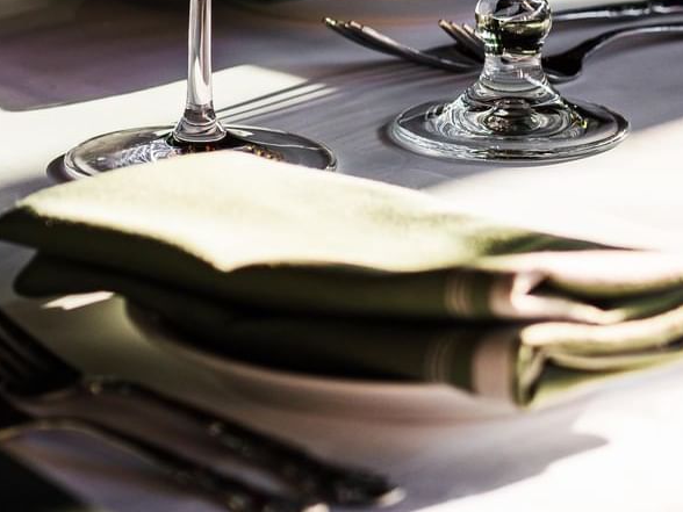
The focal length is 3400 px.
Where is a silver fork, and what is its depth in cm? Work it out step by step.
Location: (404, 51)
Endpoints: (325, 24), (479, 69)
Size in pixels = √((479 − 325)² + (69 − 24)²) = 160 px
Real size ≈ 4.9 cm
Depth = focal length × real size / size in pixels = 3400 × 4.9 / 160 = 104.1 cm
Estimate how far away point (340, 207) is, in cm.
85.7
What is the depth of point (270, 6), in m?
1.106
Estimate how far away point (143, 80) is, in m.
1.044
